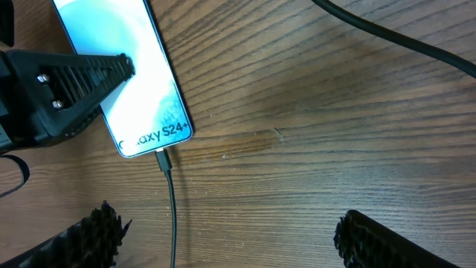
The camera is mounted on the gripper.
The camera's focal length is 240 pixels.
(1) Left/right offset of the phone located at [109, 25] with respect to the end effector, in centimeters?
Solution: 11.5 cm to the left, approximately.
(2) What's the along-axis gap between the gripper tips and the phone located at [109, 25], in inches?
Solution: Roughly 6.5 in.
